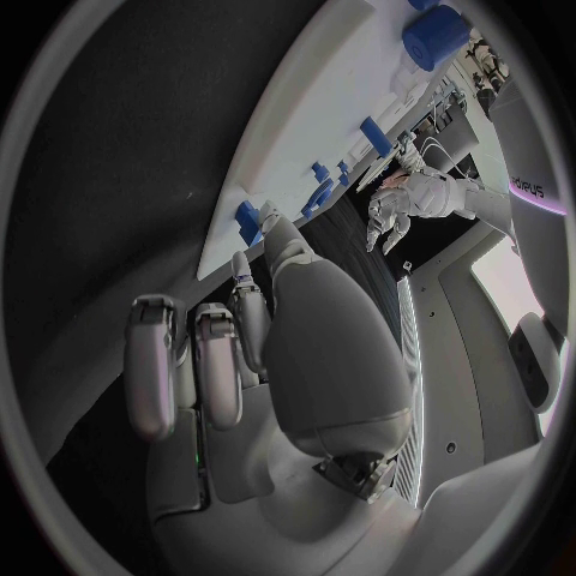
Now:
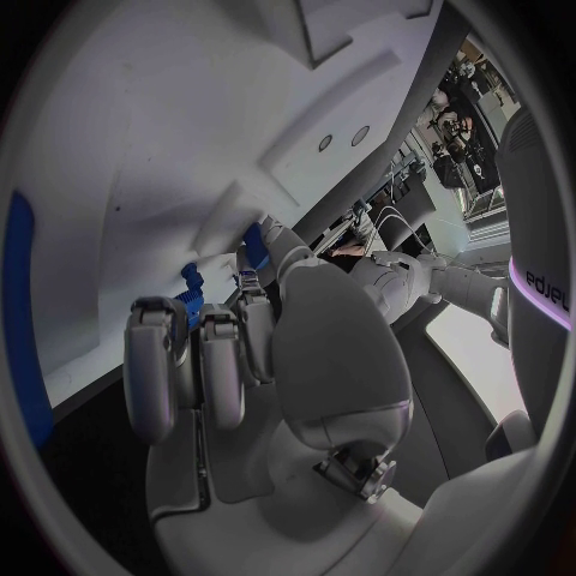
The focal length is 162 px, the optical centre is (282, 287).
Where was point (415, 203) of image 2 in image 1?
[458, 134]
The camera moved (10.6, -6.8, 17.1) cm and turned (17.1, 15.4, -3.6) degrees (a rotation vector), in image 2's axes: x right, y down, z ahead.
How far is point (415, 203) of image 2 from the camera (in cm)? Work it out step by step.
Same point in image 1: (458, 134)
Lens distortion: too large to triangulate
Depth ≈ 99.6 cm
